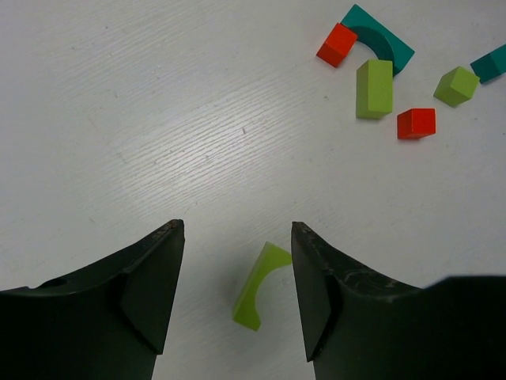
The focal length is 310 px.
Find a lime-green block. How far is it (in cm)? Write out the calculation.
Pixel: (457, 85)
Endpoints: (441, 79), (472, 94)
Size in the image = sqrt((472 - 441)**2 + (94 - 79)**2) = 34 px
Physical size ~ 3.3 cm
Depth = focal length * physical size / size in the image = 310 * 3.3 / 34 = 30.1 cm
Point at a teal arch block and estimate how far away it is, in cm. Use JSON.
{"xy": [383, 43], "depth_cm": 30.0}
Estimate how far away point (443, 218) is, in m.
0.320
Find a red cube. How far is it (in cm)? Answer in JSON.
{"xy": [417, 122], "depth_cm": 29.4}
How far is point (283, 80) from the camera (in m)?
0.309
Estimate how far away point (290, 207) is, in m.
0.306
